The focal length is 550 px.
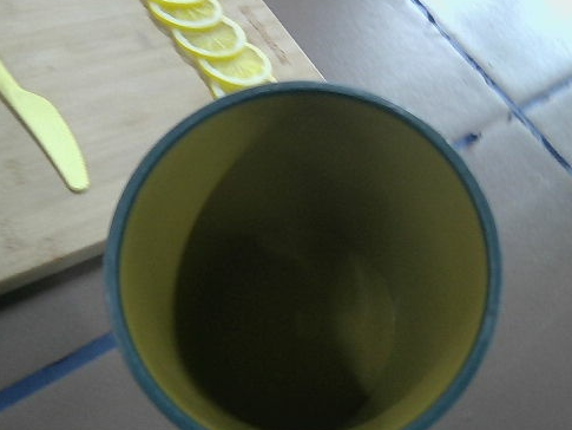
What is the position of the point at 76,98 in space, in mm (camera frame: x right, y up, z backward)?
(-137, 76, -357)

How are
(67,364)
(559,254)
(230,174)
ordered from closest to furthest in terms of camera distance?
1. (230,174)
2. (67,364)
3. (559,254)

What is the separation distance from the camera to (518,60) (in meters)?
0.58

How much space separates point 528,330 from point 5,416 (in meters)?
0.34

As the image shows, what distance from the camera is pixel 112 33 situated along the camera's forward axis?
15.56 inches

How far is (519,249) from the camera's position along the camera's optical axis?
0.44 m

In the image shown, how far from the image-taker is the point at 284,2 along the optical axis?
1.652 ft

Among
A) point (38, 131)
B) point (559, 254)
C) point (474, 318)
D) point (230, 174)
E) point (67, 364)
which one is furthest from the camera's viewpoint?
point (559, 254)

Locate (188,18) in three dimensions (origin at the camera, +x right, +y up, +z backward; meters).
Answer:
(-0.075, 0.150, -0.418)

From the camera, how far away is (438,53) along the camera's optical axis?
540 mm

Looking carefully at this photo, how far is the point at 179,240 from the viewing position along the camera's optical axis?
0.443 feet

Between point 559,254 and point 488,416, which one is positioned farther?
point 559,254

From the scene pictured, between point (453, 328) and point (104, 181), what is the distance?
26.5 cm

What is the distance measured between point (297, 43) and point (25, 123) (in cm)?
24.3

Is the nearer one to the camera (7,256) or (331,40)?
(7,256)

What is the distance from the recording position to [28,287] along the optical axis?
0.992 ft

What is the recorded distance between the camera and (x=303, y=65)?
17.51 inches

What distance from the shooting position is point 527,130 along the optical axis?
1.721 ft

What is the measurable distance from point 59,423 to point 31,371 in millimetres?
31

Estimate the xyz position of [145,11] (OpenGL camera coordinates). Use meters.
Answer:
(-0.107, 0.155, -0.415)

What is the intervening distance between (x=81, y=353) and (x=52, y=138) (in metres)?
0.13

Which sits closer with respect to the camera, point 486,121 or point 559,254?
point 559,254

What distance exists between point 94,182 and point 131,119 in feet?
0.18
